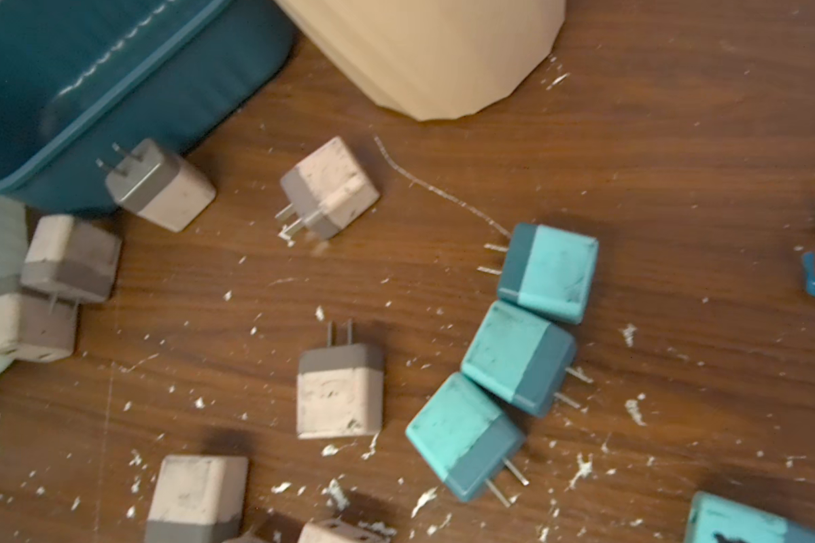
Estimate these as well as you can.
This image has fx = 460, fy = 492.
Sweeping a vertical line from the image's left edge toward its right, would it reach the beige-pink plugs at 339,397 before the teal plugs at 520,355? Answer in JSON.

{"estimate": "yes"}

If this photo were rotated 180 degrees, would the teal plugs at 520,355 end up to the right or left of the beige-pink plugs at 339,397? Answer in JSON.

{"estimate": "left"}

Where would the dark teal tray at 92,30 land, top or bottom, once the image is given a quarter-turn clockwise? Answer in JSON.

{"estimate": "top"}

